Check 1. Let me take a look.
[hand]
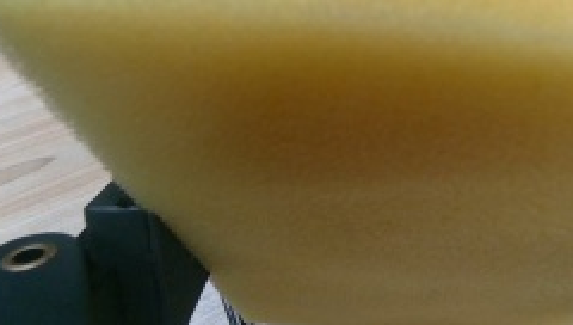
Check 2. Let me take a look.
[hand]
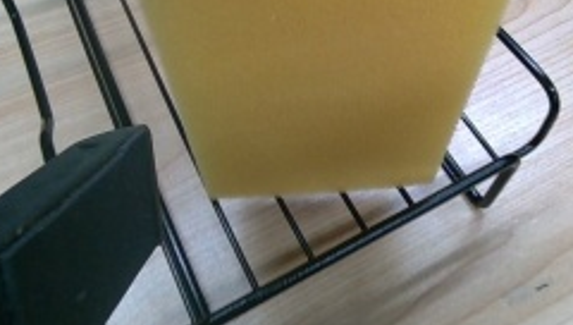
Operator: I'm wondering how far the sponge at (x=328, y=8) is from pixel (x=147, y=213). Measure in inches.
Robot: 1.9 inches
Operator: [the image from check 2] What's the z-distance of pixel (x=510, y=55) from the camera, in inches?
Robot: 9.0 inches
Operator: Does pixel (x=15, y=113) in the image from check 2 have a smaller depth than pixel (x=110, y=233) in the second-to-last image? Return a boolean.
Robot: false
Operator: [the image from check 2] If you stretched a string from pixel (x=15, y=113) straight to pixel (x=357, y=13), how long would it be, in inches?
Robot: 6.9 inches
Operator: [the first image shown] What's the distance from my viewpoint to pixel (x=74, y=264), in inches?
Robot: 2.7 inches
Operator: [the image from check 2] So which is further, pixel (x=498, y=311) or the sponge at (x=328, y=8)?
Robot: pixel (x=498, y=311)
